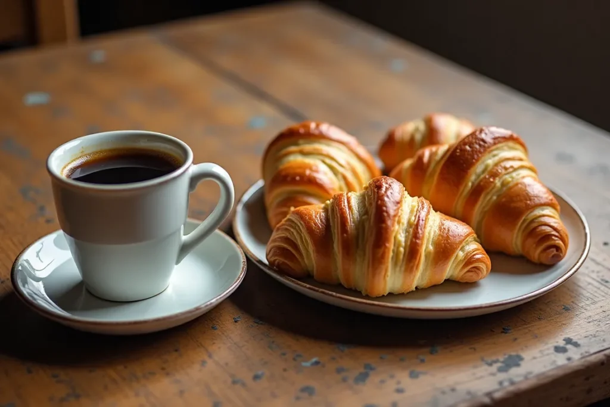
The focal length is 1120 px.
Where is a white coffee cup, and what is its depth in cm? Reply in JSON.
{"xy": [133, 217], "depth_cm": 60.2}
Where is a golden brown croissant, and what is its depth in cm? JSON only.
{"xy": [376, 242], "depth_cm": 62.2}
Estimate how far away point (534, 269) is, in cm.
67.9
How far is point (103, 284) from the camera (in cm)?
62.5
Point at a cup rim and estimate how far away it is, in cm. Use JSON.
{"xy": [120, 186], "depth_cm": 59.2}
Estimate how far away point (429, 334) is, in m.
0.632
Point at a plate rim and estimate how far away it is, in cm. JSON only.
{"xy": [411, 308], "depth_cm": 62.0}
